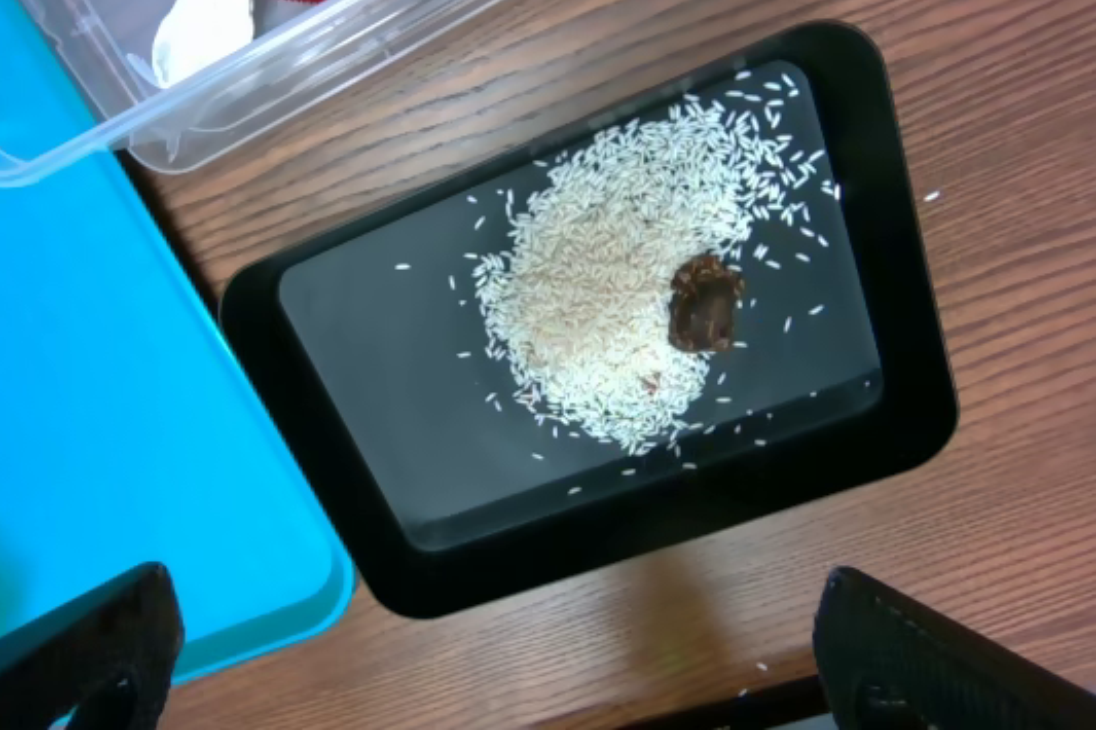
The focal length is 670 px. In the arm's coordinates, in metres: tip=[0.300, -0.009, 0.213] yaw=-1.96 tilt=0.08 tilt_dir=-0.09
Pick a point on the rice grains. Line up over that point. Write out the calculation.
Rice grains: at (603, 317)
Where the gripper would land: (509, 269)
Gap right in the image ≈ 0.043 m
Gap up in the image ≈ -0.019 m
Image right, in the arm's axes = (cos(yaw), sin(yaw)) = (cos(-1.96), sin(-1.96)) = (-0.379, -0.925)
Image up, in the arm's axes = (-sin(yaw), cos(yaw)) = (0.925, -0.379)
Move = gap right × image right + gap up × image up = 0.043 × (-0.379, -0.925) + (-0.019) × (0.925, -0.379) = (-0.034, -0.033) m
Target = tip + move = (0.300, -0.009) + (-0.034, -0.033) = (0.266, -0.042) m
Length of the move = √((-0.034)² + (-0.033)²) = 0.047 m
Lined up before moving (within 0.02 m)? 0.047 ≥ 0.02, so no
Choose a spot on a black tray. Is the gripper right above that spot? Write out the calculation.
Black tray: at (375, 545)
Where the gripper would land: (509, 269)
Gap right in the image ≈ -0.066 m
Gap up in the image ≈ -0.139 m
Image right, in the arm's axes = (cos(yaw), sin(yaw)) = (cos(-1.96), sin(-1.96)) = (-0.379, -0.925)
Image up, in the arm's axes = (-sin(yaw), cos(yaw)) = (0.925, -0.379)
Move = gap right × image right + gap up × image up = -0.066 × (-0.379, -0.925) + (-0.139) × (0.925, -0.379) = (-0.104, 0.114) m
Target = tip + move = (0.300, -0.009) + (-0.104, 0.114) = (0.196, 0.105) m
Length of the move = √((-0.104)² + 0.114²) = 0.154 m
Lined up (within 0.02 m)? 0.154 ≥ 0.02, so no
